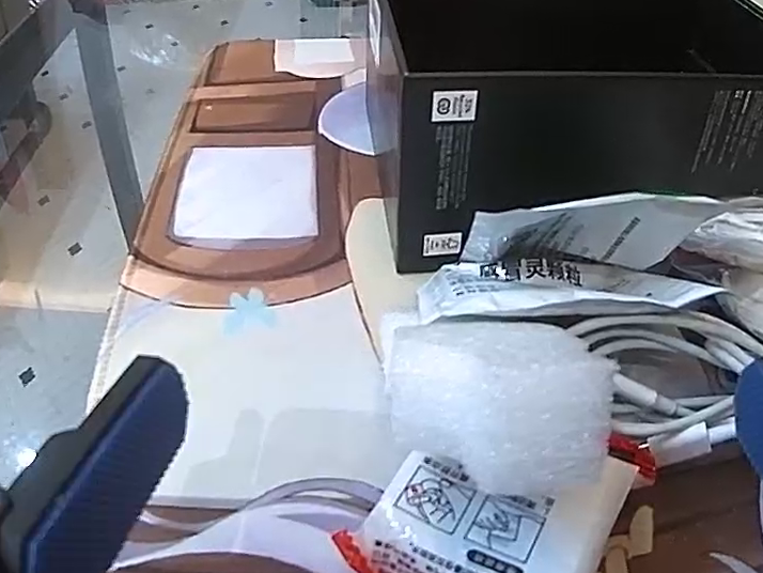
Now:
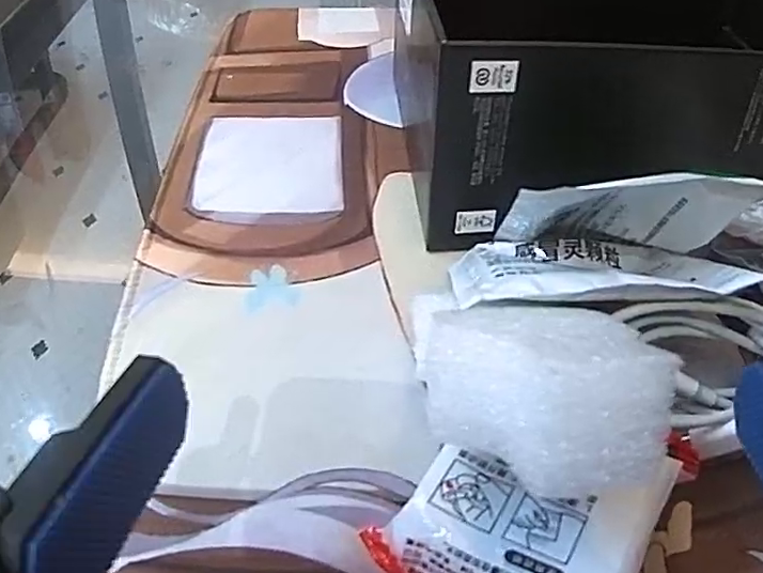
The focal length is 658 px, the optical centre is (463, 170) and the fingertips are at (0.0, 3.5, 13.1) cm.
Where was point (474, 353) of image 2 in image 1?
[430, 364]
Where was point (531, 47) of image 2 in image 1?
[491, 77]
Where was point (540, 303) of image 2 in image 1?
[497, 318]
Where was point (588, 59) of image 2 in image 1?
[547, 87]
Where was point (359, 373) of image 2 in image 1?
[334, 390]
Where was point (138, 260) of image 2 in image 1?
[122, 285]
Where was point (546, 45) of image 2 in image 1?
[505, 74]
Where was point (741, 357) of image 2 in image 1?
[701, 368]
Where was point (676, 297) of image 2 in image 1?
[631, 311]
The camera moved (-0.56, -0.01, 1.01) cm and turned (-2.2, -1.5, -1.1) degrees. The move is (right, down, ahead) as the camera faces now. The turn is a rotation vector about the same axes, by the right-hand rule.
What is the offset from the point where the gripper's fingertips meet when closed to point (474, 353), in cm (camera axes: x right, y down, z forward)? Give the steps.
Same point in image 1: (430, 364)
Lens distortion: small
With the camera's turn undone = (430, 364) rotated by (2.2, 1.5, 1.1) degrees = (444, 336)
Shift in x = 444 - 474 = -30 px
Pixels from centre = 444 - 463 = -19 px
Depth = (focal length * move right - pixels from centre * move ahead) / shift = (658 * (-0.56) - (-19) * 1.01) / (-30) = (-368.48 - (-19.19)) / (-30) = -349.29 / (-30) = 11.6 cm
Right of the camera = (x - centre x) * depth / focal length = (474 - 463) * 11.6 / 658 = 0.2 cm
Down from the camera = (y - centre y) * depth / focal length = (353 - 170) * 11.6 / 658 = 3.2 cm
From the fingertips = (right, down, depth) - fingertips = (0.2, 3.2, 11.6) - (0.0, 3.5, 13.1) = (0.2, -0.3, -1.5) cm
Is that point where the fingertips would close? yes
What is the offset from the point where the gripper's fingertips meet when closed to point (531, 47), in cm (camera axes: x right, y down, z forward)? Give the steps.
Same point in image 1: (491, 77)
Lens distortion: too large to triangulate
Depth ~ 18.1 cm
Right of the camera = (x - centre x) * depth / focal length = (531 - 463) * 18.1 / 658 = 1.9 cm
Down from the camera = (y - centre y) * depth / focal length = (47 - 170) * 18.1 / 658 = -3.4 cm
From the fingertips = (right, down, depth) - fingertips = (1.9, -3.4, 18.1) - (0.0, 3.5, 13.1) = (1.9, -6.9, 5.0) cm
Is that point where the fingertips would close? no
